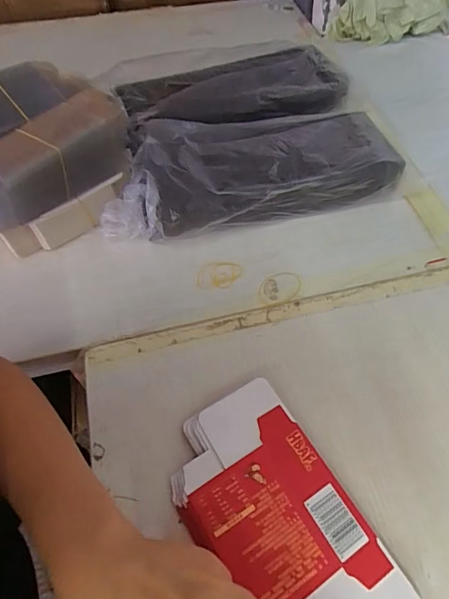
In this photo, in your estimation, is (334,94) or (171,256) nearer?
(171,256)

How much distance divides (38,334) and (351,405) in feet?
1.01

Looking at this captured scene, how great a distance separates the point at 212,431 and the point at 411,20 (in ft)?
2.44

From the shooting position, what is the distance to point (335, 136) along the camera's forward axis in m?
0.48

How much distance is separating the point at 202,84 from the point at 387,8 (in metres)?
0.39

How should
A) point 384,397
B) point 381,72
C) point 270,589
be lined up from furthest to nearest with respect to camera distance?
point 381,72 → point 384,397 → point 270,589

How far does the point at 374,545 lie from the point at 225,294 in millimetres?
252

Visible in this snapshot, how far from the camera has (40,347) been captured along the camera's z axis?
0.41m

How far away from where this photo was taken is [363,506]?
0.33 metres

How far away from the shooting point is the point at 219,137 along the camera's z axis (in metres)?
0.46

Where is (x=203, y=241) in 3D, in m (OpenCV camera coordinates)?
(-0.024, -0.068, 0.476)

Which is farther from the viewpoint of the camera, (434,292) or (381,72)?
(381,72)

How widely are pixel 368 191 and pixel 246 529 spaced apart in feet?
1.21

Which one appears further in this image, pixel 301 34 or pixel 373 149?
pixel 301 34

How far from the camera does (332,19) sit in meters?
0.70

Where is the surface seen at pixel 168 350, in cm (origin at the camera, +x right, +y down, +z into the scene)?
(-5.4, 4.8, 40.2)

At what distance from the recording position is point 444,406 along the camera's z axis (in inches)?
14.39

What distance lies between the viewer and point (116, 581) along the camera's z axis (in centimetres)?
22.9

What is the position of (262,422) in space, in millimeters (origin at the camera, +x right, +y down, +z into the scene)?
(32, 103, 351)

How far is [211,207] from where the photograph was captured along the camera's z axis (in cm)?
43.3

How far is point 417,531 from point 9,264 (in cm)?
46.8

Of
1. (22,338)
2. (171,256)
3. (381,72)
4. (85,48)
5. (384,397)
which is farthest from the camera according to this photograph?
(85,48)

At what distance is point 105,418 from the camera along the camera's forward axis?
1.209ft
